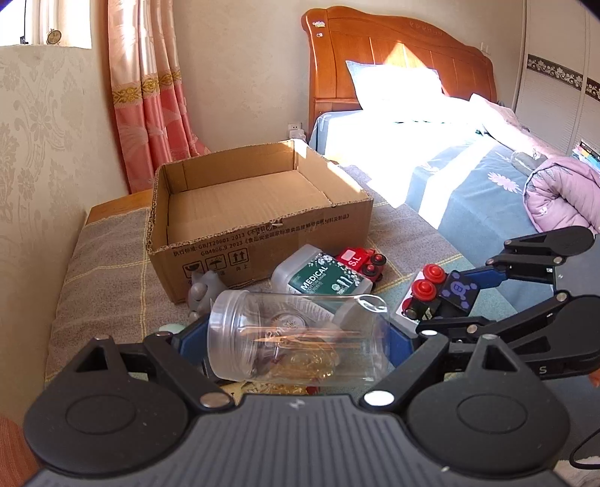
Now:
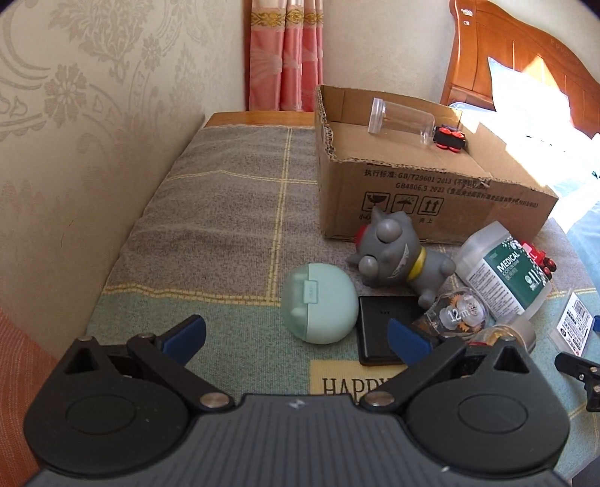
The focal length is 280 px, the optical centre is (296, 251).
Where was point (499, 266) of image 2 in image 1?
[302, 286]
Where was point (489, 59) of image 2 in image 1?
[348, 62]
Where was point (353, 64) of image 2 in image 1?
[219, 107]
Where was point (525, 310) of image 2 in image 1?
[335, 314]
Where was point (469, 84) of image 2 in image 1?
[332, 93]
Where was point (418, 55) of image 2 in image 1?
[279, 80]
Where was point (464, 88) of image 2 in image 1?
[328, 98]
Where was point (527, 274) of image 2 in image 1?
[335, 283]
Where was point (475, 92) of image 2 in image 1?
[339, 98]
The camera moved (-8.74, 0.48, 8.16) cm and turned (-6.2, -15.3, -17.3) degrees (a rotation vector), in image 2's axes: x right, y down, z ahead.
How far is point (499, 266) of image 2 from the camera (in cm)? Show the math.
In image 1: (302, 286)
Lens distortion: too large to triangulate
Depth ≈ 17.3 cm
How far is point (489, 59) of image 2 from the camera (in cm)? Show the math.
In image 1: (348, 62)
Lens distortion: too large to triangulate
Depth ≈ 87.4 cm
